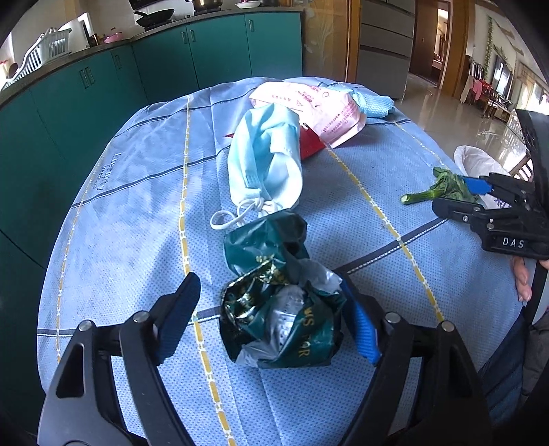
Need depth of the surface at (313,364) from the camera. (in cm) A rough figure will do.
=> Estimated at 8 cm.
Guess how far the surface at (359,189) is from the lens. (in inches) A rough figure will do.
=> Somewhere near 7 in.
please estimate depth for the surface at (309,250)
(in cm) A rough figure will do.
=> Around 14 cm.
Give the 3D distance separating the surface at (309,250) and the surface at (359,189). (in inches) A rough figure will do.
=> approx 3 in
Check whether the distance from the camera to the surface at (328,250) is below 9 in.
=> Yes.
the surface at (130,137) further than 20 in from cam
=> No.
